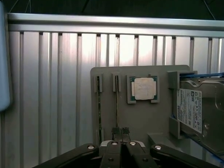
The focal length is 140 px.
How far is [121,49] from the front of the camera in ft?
0.996

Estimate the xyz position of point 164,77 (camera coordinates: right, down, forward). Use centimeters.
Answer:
(11.0, -1.3, 30.0)

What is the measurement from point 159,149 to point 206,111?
0.454 feet

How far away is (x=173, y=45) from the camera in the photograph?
30.9 cm

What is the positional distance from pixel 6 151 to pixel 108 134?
0.220 meters

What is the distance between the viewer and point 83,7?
1.087 m

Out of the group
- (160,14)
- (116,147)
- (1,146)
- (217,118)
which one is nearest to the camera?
(116,147)

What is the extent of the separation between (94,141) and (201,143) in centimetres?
19.4

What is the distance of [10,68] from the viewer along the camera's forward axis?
295 millimetres

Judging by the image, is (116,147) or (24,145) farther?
(24,145)

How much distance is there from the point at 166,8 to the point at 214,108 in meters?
1.171

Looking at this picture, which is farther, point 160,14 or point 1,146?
point 160,14

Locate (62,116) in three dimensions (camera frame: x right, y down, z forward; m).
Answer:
(-0.105, 0.068, 0.302)

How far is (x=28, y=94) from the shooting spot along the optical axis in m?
0.298

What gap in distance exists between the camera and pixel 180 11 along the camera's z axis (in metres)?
1.134

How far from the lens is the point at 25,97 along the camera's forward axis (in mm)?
298

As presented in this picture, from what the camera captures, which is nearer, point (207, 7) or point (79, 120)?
point (79, 120)

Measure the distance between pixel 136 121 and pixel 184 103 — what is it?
100mm

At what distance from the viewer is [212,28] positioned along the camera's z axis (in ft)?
1.014

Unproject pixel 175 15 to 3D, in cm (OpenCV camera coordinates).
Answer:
(50.2, -53.8, 113.2)

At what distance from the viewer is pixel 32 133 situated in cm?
30.0

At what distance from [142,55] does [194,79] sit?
4.44 inches

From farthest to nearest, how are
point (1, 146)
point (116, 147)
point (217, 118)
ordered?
point (1, 146) → point (217, 118) → point (116, 147)
